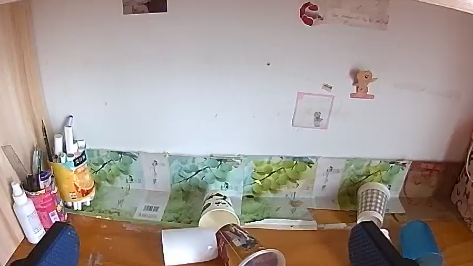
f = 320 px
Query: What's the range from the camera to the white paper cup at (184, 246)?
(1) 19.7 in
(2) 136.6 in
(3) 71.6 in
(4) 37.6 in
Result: (1)
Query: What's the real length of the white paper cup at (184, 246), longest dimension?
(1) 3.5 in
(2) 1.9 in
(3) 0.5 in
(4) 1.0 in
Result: (1)
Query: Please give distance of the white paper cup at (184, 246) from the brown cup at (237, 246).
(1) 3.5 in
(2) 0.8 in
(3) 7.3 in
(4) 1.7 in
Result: (1)
